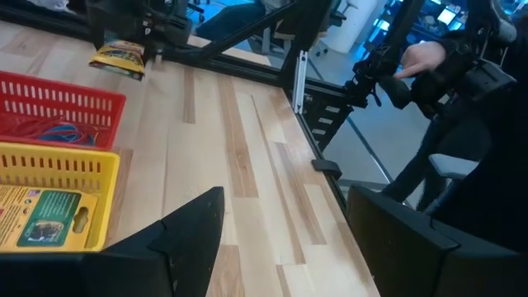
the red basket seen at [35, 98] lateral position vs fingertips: 0.301 m to the left
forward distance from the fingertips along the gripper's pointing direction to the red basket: 0.238 m
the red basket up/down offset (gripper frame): 0.004 m up
